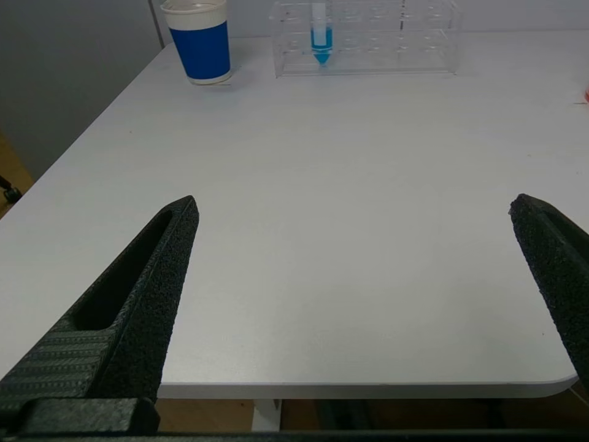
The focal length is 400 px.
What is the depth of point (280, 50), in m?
0.566
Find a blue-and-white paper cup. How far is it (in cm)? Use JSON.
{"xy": [192, 28], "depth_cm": 48.4}
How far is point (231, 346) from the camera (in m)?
0.239
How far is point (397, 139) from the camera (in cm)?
41.1
